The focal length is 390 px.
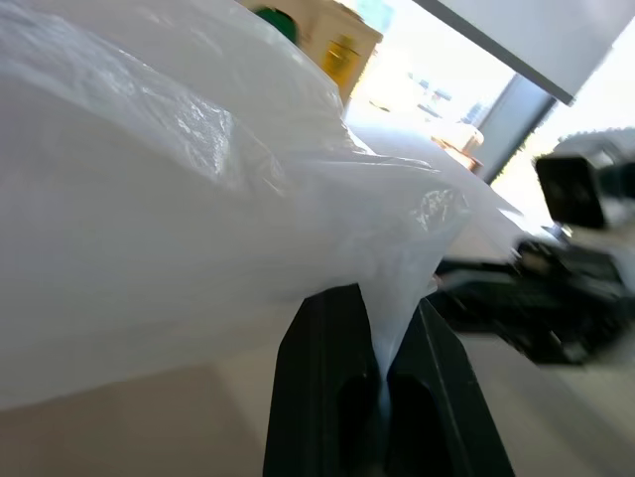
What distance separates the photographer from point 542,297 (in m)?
0.174

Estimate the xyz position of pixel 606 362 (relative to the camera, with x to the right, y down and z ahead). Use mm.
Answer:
(133, 56, 178)

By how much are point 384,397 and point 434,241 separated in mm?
34

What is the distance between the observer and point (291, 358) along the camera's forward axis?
0.065 m

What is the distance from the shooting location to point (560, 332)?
0.177 metres

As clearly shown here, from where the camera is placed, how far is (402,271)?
7.6cm

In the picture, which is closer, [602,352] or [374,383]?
[374,383]

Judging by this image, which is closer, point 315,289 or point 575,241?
point 315,289

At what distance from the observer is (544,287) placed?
17.8cm

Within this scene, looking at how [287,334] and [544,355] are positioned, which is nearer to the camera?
[287,334]

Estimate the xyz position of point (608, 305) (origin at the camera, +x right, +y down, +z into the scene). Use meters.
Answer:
(0.129, 0.029, 0.171)

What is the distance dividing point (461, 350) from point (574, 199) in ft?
0.525

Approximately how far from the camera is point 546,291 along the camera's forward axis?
177 mm

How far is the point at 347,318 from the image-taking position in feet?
0.225

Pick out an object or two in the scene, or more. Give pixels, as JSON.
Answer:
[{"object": "film", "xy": [392, 328]}]

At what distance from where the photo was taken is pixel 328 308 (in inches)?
2.79

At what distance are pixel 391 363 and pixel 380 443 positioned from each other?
1.3 cm
